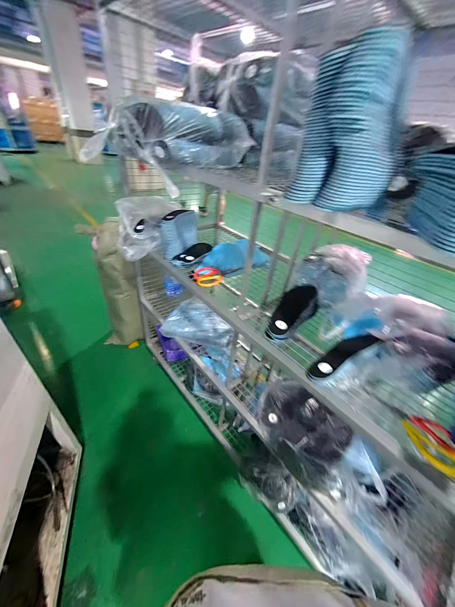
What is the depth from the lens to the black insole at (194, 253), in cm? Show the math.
Edges: (175, 266), (210, 244)
Physical size across the line of sight ≈ 17.1 cm
Size in the image = √((210 - 175)² + (266 - 244)²) = 41 px
Focal length ≈ 230 px
Depth = focal length × physical size / size in the image = 230 × 17.1 / 41 = 95.9 cm
